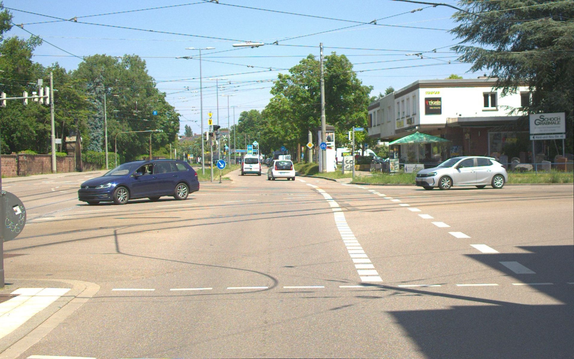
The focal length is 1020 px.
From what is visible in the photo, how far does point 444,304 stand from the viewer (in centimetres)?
1059

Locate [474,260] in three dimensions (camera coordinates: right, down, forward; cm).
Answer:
(271, 121, 1467)

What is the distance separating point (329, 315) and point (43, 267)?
19.2 feet

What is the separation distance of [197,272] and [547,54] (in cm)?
4885

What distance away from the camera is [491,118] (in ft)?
237

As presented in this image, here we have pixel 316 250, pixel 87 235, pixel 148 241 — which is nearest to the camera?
pixel 316 250

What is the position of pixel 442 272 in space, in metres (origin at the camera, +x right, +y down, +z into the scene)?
(2.06, 1.26, 13.38)

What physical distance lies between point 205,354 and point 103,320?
196cm

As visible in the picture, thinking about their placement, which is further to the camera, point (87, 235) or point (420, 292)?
point (87, 235)

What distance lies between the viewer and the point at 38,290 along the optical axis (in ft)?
38.4

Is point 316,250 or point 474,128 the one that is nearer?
point 316,250

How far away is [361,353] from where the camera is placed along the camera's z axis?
813cm

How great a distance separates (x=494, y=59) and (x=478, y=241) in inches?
1835

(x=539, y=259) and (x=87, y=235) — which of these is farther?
(x=87, y=235)

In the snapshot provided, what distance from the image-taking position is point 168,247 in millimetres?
17166

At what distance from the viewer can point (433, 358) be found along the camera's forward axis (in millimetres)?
7914

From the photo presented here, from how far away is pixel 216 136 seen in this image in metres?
65.7

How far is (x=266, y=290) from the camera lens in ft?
38.7

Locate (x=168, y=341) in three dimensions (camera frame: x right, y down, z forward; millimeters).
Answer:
(-989, 1394, 8678)

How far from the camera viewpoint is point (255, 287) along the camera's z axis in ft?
39.4

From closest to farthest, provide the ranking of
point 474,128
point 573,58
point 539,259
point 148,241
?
1. point 539,259
2. point 148,241
3. point 573,58
4. point 474,128

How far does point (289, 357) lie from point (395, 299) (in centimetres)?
305

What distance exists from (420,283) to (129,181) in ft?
76.8
